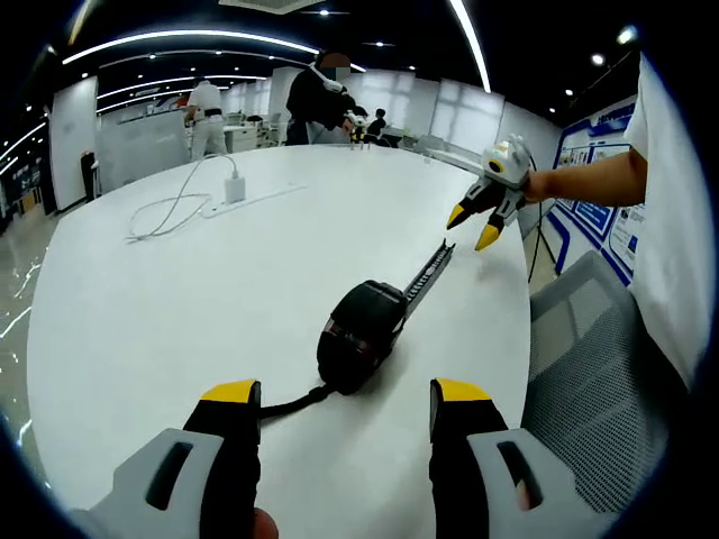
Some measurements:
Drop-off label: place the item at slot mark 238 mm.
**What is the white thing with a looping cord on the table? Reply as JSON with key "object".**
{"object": "power strip"}

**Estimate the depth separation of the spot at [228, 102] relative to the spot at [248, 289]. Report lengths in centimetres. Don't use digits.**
four hundred sixty-five centimetres

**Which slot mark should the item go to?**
238 mm

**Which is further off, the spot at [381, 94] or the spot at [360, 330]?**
the spot at [381, 94]

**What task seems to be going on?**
Grippers seem to be handling a black tape measure on a white table.

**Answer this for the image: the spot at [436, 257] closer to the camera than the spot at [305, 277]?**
no

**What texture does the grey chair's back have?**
A fine mesh

